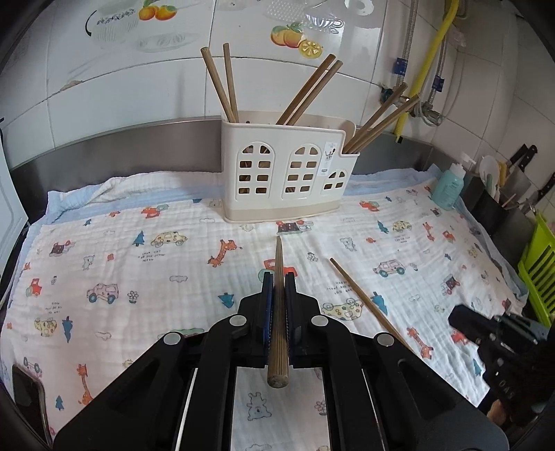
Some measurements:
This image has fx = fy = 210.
Operator: Quick one: depth of the point at (391, 208)?
Robot: ~38.6 centimetres.
Operator: Quick one: depth of the point at (137, 342)?
Robot: ~14.8 centimetres.
Operator: Quick one: depth of the point at (149, 73)?
Robot: ~22.9 centimetres.
Operator: Quick one: depth of the point at (416, 178)?
Robot: ~51.5 centimetres.
Operator: Quick one: depth of the point at (155, 296)?
Robot: ~19.2 centimetres.
Operator: Quick one: depth of the point at (420, 292)?
Robot: ~24.0 centimetres.
Operator: What's the distance to the point at (268, 349) from the camera position?
Robot: ~7.1 centimetres.
